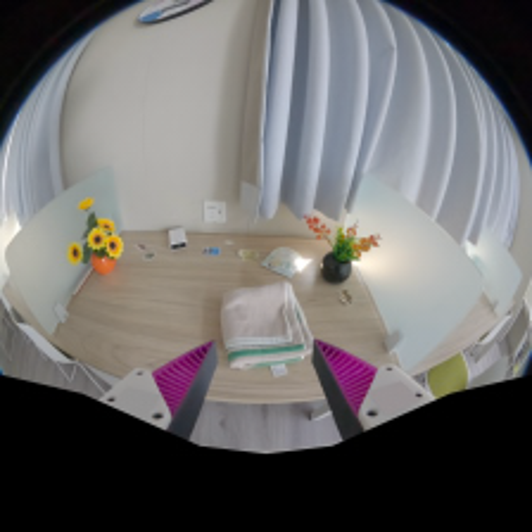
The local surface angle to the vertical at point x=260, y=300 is 69 deg.
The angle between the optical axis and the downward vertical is 50 deg.
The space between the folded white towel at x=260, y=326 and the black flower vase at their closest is 0.171 meters.
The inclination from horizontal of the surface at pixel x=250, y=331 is 7 deg.
